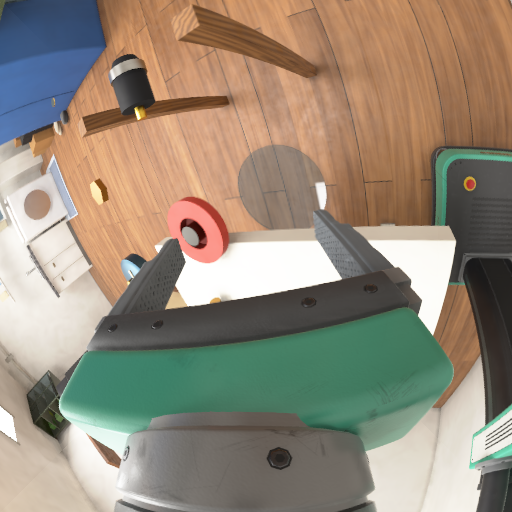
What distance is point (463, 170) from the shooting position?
0.486m

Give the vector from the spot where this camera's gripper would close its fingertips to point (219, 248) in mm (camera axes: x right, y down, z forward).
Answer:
(-50, 3, 180)

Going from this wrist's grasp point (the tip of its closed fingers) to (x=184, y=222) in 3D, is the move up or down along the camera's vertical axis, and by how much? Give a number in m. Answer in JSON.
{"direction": "up", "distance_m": 0.043}

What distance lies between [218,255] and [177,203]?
108 mm

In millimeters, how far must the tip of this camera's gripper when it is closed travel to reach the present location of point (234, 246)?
190

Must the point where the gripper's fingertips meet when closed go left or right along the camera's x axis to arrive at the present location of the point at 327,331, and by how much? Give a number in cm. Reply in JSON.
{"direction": "right", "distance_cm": 2.6}

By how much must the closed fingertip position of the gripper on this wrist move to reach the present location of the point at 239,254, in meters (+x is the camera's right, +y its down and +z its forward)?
(-0.019, 0.013, 0.193)

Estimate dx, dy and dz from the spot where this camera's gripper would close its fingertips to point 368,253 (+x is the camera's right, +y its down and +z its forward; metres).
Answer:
(0.063, 0.014, -0.081)

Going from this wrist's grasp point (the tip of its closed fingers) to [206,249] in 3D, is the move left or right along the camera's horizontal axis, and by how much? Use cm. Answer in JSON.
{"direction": "left", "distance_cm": 7.5}

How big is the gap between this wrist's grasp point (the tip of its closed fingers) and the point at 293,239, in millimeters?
147

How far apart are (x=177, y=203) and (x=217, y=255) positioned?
0.107 metres

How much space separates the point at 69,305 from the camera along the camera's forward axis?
355.6 cm

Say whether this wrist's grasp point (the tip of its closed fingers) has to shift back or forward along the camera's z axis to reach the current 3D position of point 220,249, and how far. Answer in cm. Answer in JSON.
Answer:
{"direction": "forward", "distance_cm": 18.0}

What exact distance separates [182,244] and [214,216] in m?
0.105

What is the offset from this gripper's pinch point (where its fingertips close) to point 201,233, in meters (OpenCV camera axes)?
(-0.081, -0.021, 0.183)

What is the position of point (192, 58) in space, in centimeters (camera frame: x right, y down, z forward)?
(-33.3, -103.5, 87.6)

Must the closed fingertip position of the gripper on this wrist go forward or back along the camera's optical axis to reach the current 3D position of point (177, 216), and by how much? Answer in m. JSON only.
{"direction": "forward", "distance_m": 0.184}

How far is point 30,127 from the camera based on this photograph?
4.288 ft

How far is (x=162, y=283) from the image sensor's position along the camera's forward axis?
0.141m

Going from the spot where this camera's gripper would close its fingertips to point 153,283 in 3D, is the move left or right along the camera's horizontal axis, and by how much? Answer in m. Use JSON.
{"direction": "left", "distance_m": 0.054}
